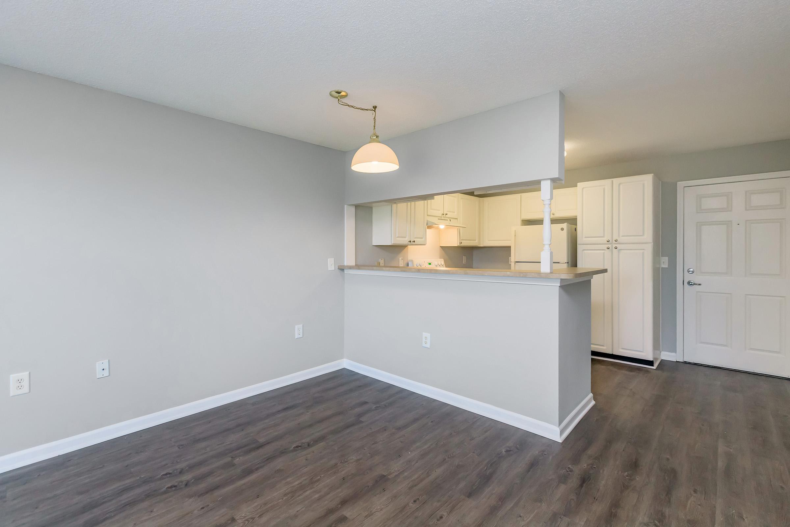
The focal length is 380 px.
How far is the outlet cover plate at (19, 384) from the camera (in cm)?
225.0
